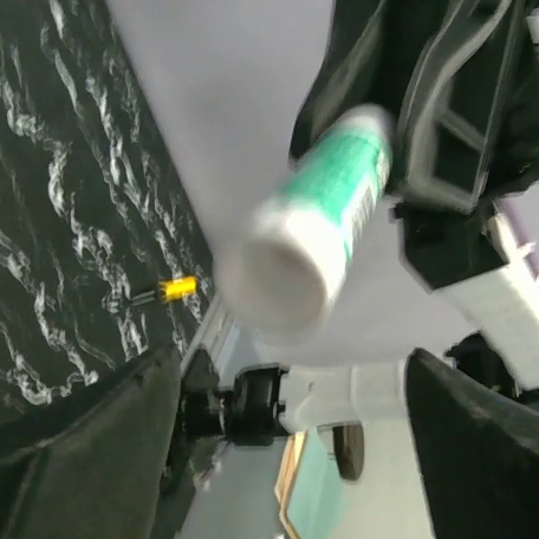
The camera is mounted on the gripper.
From fingertips to the glue stick at <283, 266>, what's the distance?
Answer: About 3 in
